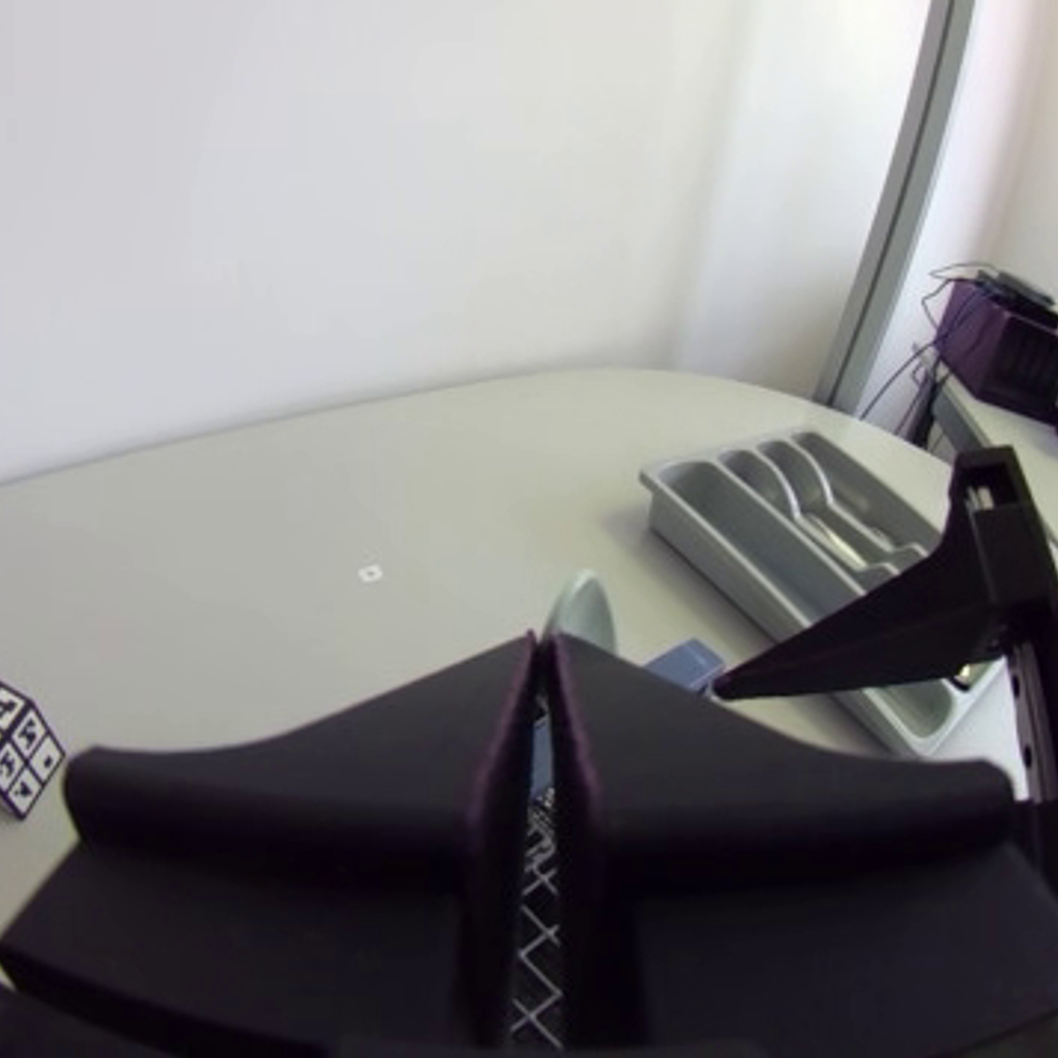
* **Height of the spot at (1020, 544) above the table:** 30.5 centimeters
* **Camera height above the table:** 37.9 centimeters
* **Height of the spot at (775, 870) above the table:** 34.1 centimeters
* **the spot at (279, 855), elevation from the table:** 33.6 centimeters
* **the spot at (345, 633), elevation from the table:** 0.0 centimeters
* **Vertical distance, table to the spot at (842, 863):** 34.1 centimeters
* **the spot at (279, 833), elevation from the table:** 33.7 centimeters
